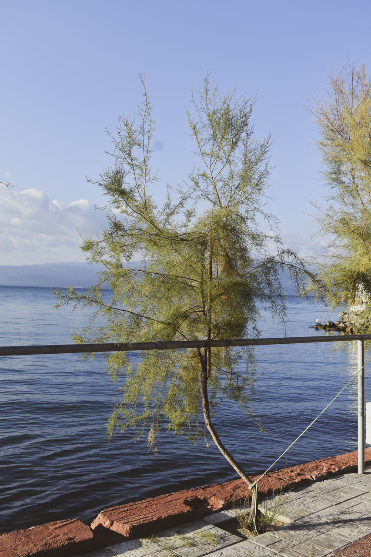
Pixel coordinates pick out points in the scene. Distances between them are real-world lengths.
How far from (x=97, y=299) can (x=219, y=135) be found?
63.0 inches

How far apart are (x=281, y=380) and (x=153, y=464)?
9.73 meters

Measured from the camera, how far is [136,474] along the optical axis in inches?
290

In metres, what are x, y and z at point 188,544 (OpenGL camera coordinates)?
(0.01, -1.52, -2.58)

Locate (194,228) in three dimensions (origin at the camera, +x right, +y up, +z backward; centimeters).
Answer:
(7, 38, -346)

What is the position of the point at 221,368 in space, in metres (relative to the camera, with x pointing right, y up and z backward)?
(0.30, -0.75, -3.76)

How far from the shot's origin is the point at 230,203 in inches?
140

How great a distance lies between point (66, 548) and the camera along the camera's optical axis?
7.91ft

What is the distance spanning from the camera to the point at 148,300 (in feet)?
11.5

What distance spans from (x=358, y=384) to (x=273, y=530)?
172 cm

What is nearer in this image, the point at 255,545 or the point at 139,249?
the point at 255,545

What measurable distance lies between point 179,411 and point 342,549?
5.05ft

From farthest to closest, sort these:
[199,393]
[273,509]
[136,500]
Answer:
1. [136,500]
2. [199,393]
3. [273,509]

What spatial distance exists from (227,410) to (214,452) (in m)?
3.07

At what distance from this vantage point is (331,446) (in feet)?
30.2

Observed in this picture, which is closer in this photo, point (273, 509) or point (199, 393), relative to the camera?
point (273, 509)

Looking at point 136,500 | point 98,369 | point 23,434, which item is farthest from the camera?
point 98,369

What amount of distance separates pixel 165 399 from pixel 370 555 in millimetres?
1719

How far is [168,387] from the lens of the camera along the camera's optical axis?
365 cm

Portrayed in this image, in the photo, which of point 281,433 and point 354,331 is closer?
point 354,331

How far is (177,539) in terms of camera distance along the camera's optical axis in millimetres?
2650

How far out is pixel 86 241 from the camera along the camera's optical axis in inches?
135

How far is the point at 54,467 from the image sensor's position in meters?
7.71
